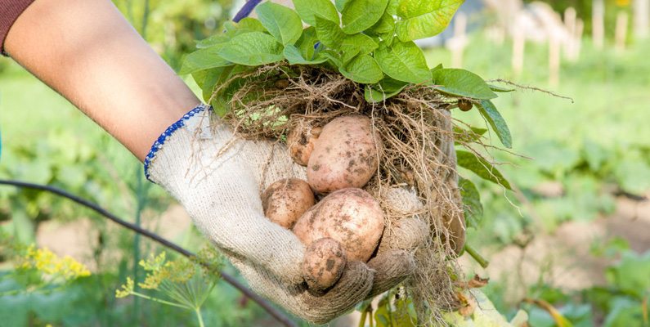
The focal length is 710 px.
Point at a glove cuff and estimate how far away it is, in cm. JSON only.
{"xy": [168, 135], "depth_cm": 54.1}
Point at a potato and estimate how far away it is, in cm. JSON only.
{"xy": [344, 222], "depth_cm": 50.0}
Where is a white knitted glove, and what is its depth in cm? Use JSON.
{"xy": [240, 215], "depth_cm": 51.1}
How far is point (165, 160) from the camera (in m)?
0.534
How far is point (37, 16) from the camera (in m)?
0.527
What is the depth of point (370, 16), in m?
0.510
